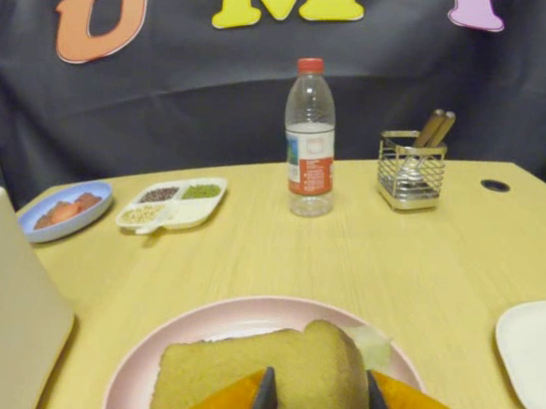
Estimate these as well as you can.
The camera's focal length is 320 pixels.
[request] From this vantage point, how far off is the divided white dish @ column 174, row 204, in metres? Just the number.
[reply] 0.485
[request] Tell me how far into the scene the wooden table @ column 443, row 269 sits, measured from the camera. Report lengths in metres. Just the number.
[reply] 0.301
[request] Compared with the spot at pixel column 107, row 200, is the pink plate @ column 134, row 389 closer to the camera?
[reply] yep
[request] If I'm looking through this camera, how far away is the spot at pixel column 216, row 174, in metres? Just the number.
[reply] 0.651
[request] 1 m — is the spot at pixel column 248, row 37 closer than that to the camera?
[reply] yep
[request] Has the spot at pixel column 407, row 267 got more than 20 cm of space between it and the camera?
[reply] yep
